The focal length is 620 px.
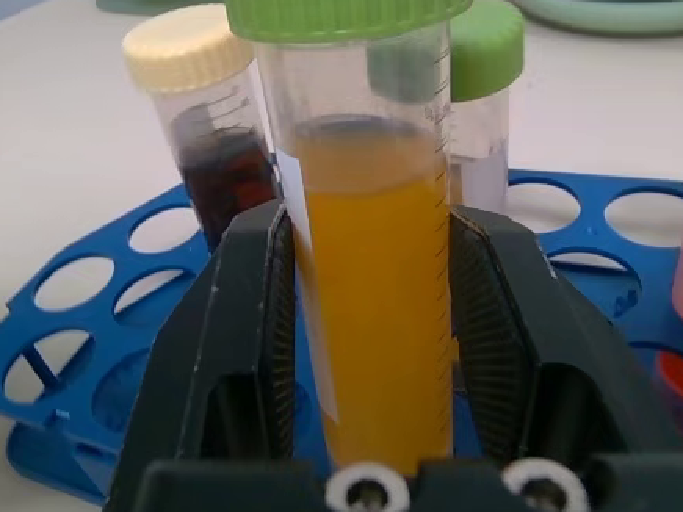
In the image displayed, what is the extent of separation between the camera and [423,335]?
0.104m

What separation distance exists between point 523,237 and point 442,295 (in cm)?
1.9

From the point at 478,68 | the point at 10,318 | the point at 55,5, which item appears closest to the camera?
the point at 478,68

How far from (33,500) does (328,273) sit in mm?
147

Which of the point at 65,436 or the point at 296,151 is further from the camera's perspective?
the point at 65,436

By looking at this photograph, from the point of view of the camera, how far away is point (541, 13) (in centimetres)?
39.7

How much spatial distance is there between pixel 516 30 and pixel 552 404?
3.33 inches

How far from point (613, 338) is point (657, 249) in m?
0.118

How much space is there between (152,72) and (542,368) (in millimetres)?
123

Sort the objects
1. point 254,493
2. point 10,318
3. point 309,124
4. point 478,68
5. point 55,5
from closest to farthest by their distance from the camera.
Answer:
point 254,493, point 309,124, point 478,68, point 10,318, point 55,5

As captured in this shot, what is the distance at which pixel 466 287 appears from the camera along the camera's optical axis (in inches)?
3.77

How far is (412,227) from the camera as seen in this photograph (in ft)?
0.303

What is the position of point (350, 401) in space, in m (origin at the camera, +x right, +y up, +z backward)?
(0.002, -0.026, -0.112)

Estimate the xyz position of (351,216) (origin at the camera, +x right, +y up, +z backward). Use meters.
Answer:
(0.002, 0.006, -0.090)

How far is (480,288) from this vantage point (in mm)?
88

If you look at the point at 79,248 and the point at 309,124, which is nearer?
the point at 309,124

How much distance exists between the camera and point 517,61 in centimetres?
12.7

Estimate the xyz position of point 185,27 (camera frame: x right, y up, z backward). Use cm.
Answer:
(-4.0, 5.9, -15.5)

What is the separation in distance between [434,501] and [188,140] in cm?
13.0

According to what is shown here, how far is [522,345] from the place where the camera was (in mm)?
71

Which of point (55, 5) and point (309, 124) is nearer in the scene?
point (309, 124)

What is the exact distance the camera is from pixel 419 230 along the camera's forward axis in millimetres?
93

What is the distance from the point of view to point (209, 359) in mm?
68
